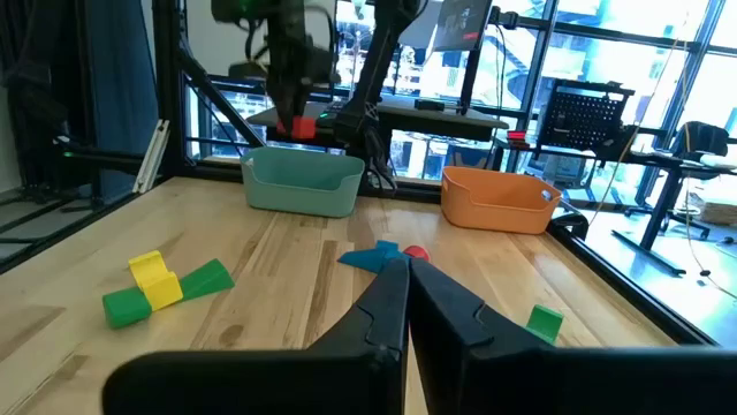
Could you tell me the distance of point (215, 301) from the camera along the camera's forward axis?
0.38 m

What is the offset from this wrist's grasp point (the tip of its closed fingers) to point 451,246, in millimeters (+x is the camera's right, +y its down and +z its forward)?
(108, 38, 474)

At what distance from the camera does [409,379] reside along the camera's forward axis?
0.31 m

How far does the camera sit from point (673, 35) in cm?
332.6

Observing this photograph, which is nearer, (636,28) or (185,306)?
(185,306)

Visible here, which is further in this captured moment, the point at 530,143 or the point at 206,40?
the point at 206,40

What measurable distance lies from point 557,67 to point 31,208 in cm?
421.1

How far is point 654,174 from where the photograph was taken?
3525 mm

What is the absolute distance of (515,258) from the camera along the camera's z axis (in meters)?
0.57

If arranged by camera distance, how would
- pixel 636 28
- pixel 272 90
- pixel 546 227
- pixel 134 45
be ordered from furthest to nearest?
pixel 636 28, pixel 134 45, pixel 546 227, pixel 272 90

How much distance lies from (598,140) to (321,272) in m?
2.38

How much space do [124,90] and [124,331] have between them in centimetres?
259.9

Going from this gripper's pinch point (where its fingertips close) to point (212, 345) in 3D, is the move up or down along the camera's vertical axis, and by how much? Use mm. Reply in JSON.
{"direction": "down", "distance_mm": 99}

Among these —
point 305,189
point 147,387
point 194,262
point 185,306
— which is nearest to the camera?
point 147,387

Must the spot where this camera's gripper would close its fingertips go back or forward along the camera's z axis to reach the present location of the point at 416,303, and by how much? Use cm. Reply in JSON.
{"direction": "back", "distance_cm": 2.2}

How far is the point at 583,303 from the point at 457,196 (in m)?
0.26

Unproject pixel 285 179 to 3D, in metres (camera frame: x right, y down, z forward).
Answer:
(-0.174, -0.058, 0.718)

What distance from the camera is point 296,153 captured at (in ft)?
2.32

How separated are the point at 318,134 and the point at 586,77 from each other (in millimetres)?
3574

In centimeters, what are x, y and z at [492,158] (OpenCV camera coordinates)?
(87.7, -38.4, 281.8)

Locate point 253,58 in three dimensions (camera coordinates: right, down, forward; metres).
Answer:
(-0.168, -0.208, 0.514)

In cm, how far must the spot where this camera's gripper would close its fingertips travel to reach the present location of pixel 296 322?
28.7

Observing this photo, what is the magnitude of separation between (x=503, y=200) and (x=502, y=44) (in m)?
3.04

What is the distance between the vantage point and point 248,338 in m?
0.34

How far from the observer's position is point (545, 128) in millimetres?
2249

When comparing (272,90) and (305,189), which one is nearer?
(272,90)

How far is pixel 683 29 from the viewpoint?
329.4 cm
